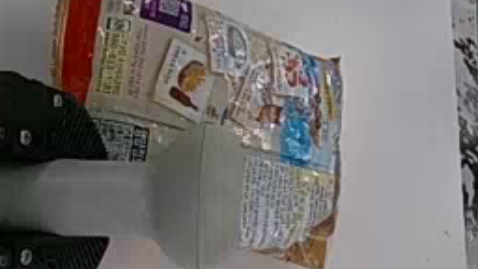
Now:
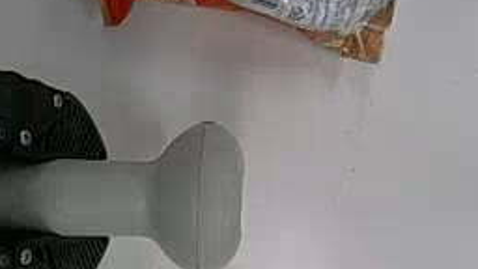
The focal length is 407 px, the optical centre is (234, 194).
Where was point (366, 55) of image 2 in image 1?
[311, 262]
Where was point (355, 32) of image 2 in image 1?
[298, 242]
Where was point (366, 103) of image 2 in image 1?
out of view
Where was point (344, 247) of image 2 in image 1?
out of view
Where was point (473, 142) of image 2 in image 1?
out of view
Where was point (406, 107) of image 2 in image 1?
out of view
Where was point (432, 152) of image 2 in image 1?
out of view
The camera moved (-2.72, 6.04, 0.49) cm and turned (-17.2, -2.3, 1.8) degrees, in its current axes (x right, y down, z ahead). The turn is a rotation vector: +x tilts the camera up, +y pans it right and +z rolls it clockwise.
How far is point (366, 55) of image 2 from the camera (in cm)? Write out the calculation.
Match in image 1: (311, 262)
Lens distortion: small
Corrected for the turn = (311, 262) rotated by (17.2, 2.3, -1.8) degrees = (328, 136)
Disparity in y = 136 - 55 = 81 px
Pixels from centre = 136 - 194 = -58 px
Depth = (focal length * move down - pixels from centre * move ahead) / disparity = (407 * 6.04 - (-58) * 0.49) / 81 = (2458.28 - (-28.42)) / 81 = 2486.7 / 81 = 30.7 cm
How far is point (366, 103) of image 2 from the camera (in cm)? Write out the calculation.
Match in image 1: out of view, so can't triangulate
Depth ≈ 33.2 cm
